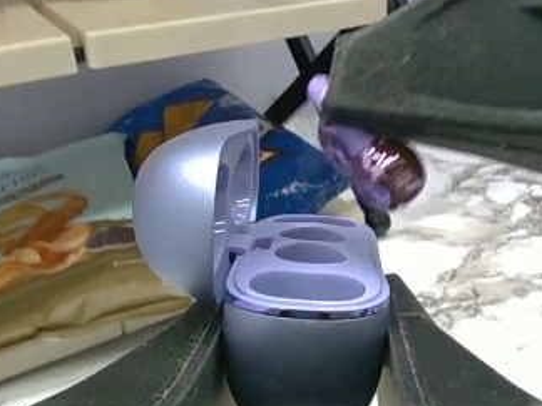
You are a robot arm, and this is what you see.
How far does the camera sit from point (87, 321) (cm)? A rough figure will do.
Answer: Estimated at 46 cm.
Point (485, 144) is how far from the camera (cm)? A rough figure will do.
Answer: I'd estimate 11 cm.
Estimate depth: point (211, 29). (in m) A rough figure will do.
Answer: Roughly 0.44 m.
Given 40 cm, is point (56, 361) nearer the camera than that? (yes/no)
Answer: No
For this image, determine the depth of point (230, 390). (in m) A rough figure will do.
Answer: The depth is 0.08 m.
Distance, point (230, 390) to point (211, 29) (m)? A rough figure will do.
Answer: Estimated: 0.38 m.
